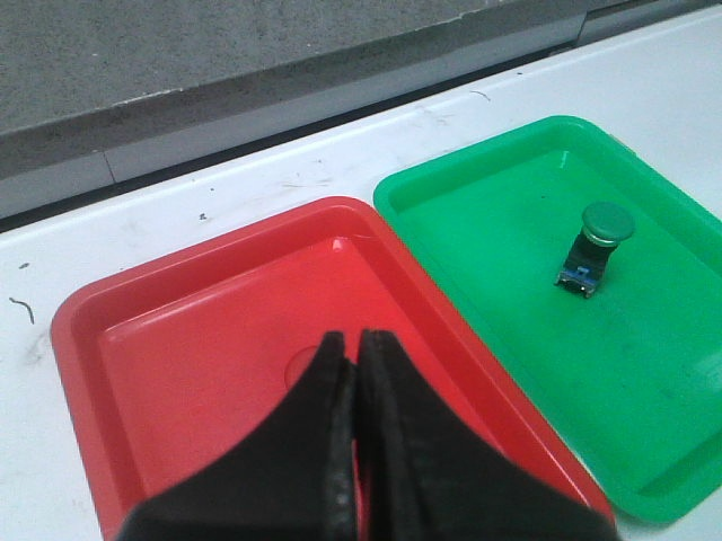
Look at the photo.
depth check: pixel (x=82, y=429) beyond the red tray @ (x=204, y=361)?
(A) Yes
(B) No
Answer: B
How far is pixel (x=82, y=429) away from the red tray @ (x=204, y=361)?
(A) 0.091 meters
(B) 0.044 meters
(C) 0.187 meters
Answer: A
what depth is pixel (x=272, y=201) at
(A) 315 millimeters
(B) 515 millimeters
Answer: B
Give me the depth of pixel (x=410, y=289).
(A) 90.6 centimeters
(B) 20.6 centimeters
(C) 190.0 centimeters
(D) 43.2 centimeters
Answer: D
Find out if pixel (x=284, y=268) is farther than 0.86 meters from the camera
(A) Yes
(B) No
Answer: B
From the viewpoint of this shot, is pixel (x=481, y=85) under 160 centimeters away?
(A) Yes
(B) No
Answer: A
